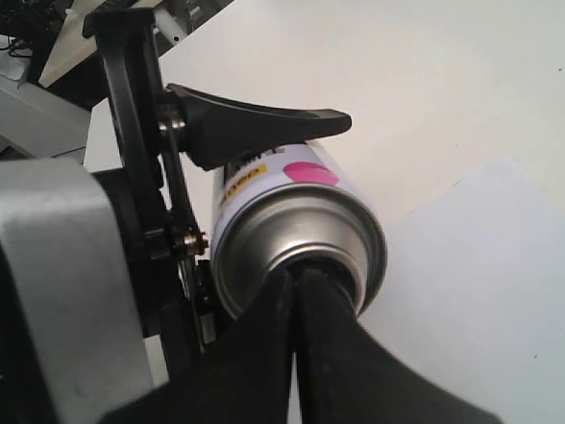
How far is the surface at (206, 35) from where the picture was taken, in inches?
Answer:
Around 30in.
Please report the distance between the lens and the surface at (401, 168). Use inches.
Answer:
Around 14in.
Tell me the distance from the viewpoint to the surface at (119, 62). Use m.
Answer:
Around 0.17m.
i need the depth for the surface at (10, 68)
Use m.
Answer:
Around 1.82m.
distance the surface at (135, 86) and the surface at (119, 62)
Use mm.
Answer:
Around 10mm.
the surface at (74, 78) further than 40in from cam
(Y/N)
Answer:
Y.
